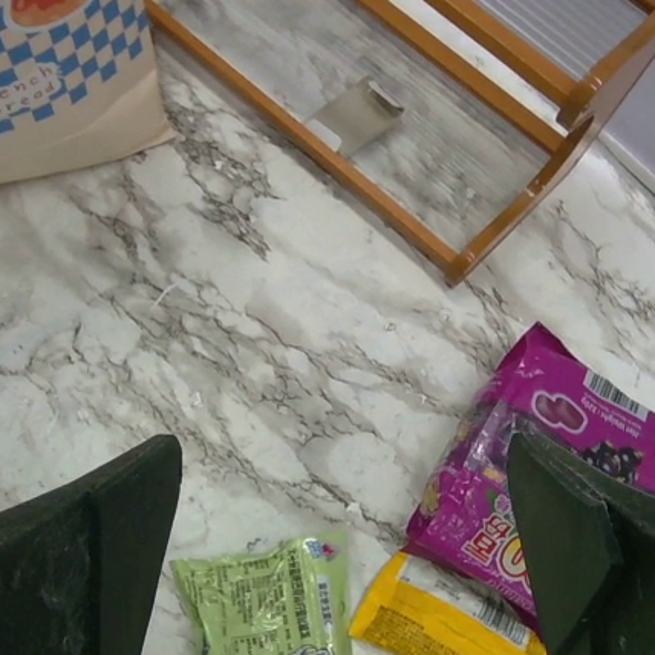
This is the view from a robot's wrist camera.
Q1. Determine the axial distance between the fingertips and the small yellow packet seen at column 421, row 612.
A1. about 3.0 centimeters

Q2. How far forward is the checkered paper bag seen at column 3, row 91, measured from the fingertips along where the gripper points?
A2. about 22.6 centimeters

Q3. Compute the lateral displacement of the magenta pack seen at column 540, row 389 from the center of the fingertips.
A3. right 11.3 centimeters

Q4. Robot self-check: advance 30 centimeters in gripper direction; still short of the magenta pack seen at column 540, row 389? Reply YES or NO.
A4. NO

Q5. left shift needed to align gripper with the checkered paper bag seen at column 3, row 91? Reply YES or NO.
A5. YES

